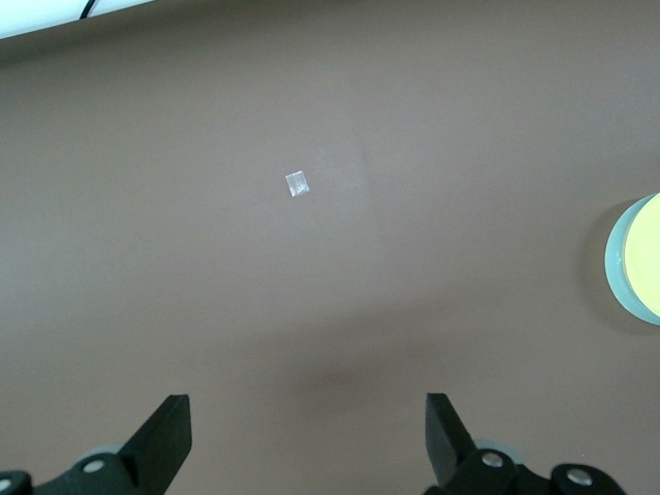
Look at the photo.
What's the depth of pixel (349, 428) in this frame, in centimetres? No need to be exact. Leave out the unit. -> 55
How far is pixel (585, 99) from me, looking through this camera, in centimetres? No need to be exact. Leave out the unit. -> 52
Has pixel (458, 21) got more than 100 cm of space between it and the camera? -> No
